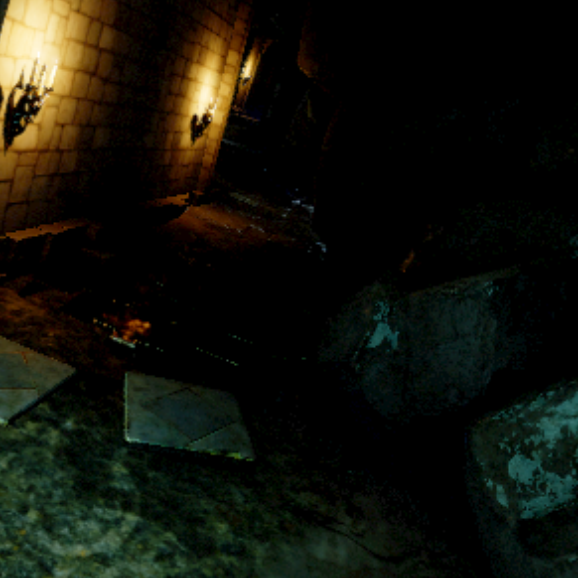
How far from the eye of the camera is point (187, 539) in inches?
181

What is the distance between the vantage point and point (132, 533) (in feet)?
14.5

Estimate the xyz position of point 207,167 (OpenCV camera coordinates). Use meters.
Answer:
(-1.86, -2.81, 14.02)

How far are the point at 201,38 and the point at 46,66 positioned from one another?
5.47 metres

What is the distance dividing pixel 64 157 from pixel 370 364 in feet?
15.1

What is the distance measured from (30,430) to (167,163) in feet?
24.9

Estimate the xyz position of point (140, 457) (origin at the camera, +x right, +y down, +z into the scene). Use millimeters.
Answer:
(-1175, 1263, 5230)

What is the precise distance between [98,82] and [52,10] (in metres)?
1.56

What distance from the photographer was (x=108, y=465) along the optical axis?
4957mm

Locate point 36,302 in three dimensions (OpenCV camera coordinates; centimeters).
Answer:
(-282, 10, 716)

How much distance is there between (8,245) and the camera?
719 cm

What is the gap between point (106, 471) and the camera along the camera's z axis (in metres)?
4.88

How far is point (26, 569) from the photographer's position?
381cm

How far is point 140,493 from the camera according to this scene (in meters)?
4.82

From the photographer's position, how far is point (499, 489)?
5.26m

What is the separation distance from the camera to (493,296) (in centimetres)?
570
